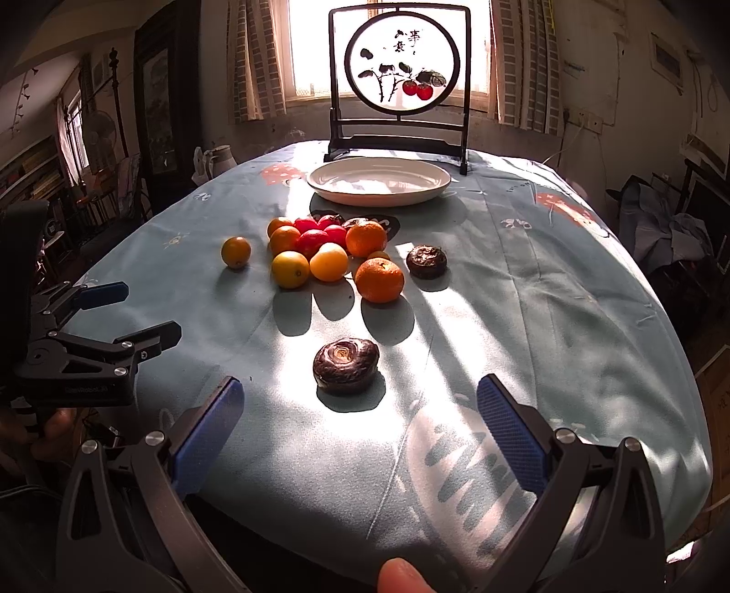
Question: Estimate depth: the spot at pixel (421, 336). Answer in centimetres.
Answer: About 22.5 centimeters

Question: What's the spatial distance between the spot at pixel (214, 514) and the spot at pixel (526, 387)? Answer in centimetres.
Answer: About 22.7 centimeters

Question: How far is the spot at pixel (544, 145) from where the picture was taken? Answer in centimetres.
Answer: About 93.0 centimeters

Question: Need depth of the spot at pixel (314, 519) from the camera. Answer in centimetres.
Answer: About 11.3 centimeters

